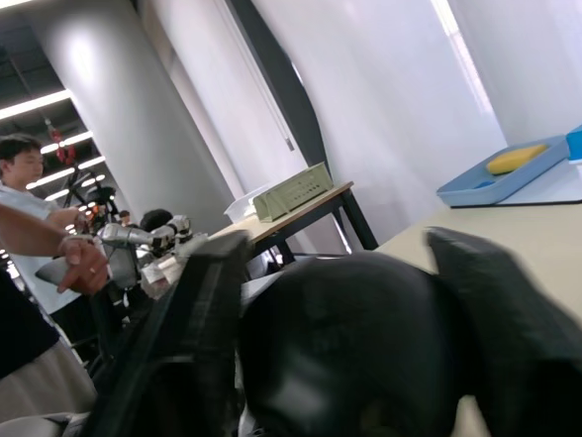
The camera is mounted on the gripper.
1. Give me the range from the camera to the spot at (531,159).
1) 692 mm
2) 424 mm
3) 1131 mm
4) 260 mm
1
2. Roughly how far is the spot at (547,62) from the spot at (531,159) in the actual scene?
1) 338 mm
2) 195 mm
2
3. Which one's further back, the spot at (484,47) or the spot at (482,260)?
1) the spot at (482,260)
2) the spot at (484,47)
2
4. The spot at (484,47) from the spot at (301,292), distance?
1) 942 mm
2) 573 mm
1
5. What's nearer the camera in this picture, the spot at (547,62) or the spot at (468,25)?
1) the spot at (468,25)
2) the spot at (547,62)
2
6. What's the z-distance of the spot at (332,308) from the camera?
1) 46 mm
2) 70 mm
2
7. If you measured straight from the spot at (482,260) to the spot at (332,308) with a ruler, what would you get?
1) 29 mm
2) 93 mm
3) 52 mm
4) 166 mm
1
